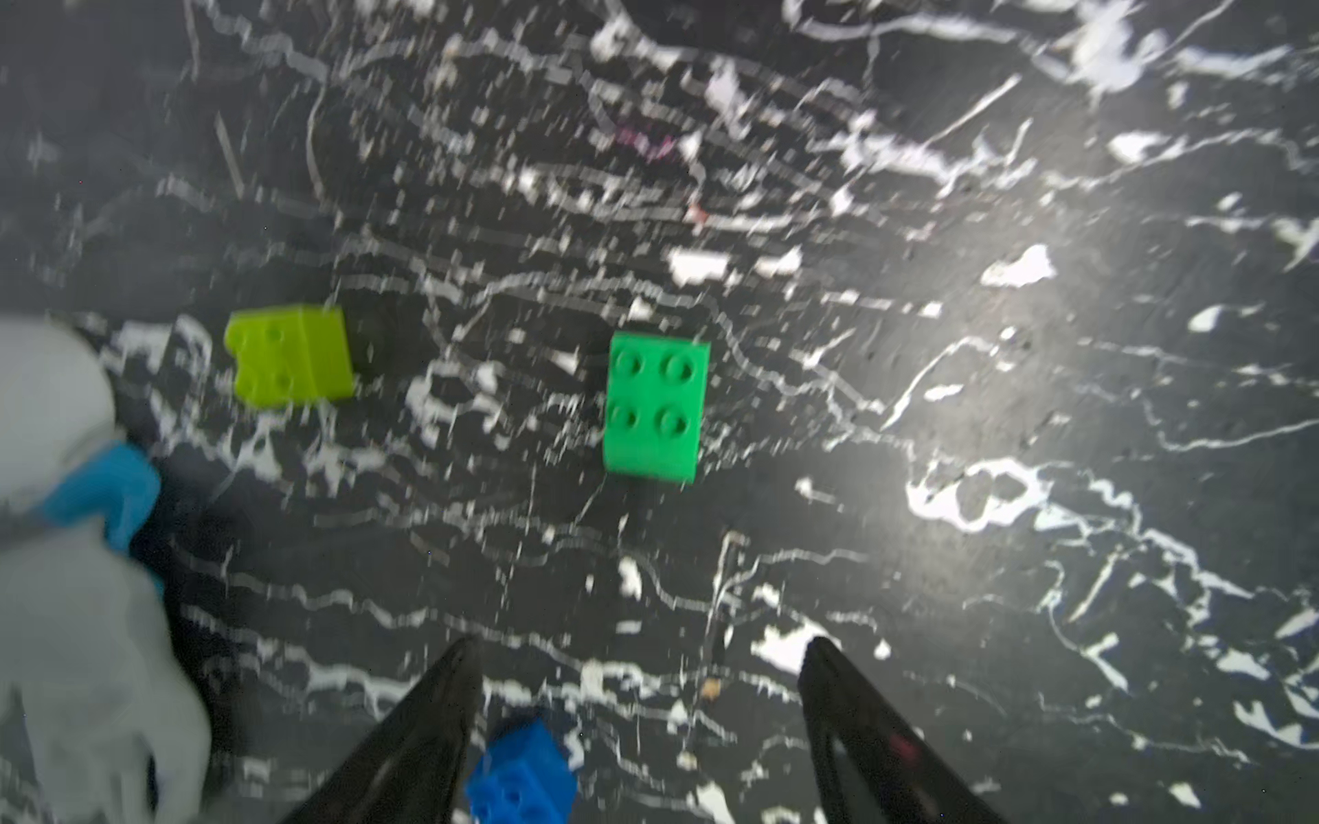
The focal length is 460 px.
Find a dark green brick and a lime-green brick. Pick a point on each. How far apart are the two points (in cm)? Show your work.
Dark green brick: pixel (654, 404), depth ≈ 14.8 cm
Lime-green brick: pixel (289, 356), depth ≈ 16.7 cm
Gap across the image ≈ 13.3 cm
Depth gap = 16.7 − 14.8 = 1.9 cm
Distance = √(gap across the image² + depth gap²) = √(13.3² + 1.9²) = 13.4 cm
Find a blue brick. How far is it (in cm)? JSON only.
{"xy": [521, 774], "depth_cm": 18.0}
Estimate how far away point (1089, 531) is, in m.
0.153
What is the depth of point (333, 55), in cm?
16.8
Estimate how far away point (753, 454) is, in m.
0.167
